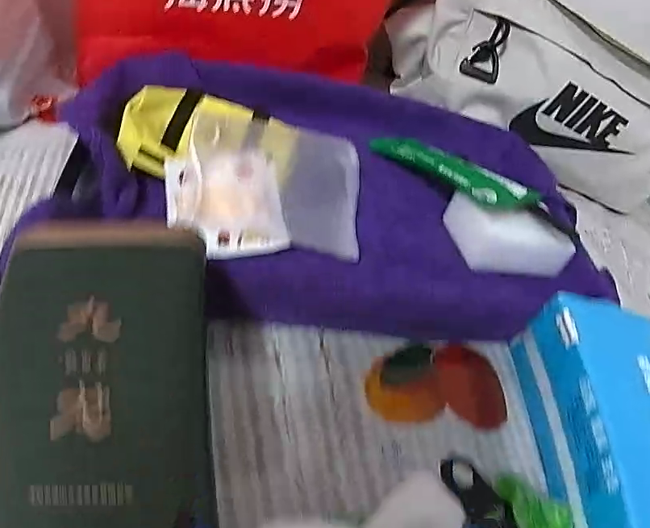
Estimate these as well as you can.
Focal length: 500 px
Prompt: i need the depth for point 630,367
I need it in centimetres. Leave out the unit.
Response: 21.5

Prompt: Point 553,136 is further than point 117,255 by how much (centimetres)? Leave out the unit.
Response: 24.1

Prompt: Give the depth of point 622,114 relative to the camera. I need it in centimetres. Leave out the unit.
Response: 40.4

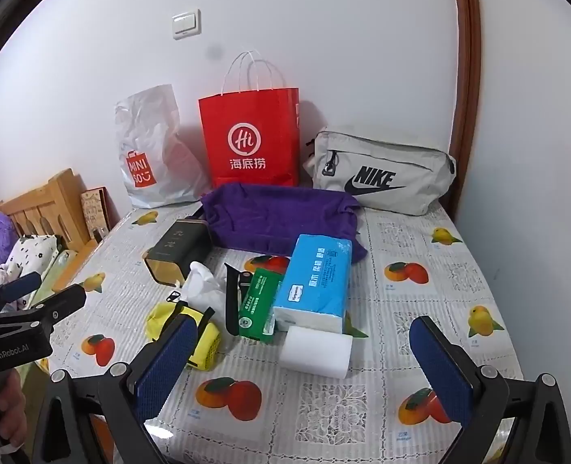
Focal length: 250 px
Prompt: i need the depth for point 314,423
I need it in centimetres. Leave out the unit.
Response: 21.4

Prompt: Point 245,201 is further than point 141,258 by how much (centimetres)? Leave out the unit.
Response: 13.6

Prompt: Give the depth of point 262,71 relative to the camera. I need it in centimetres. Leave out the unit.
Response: 58.6

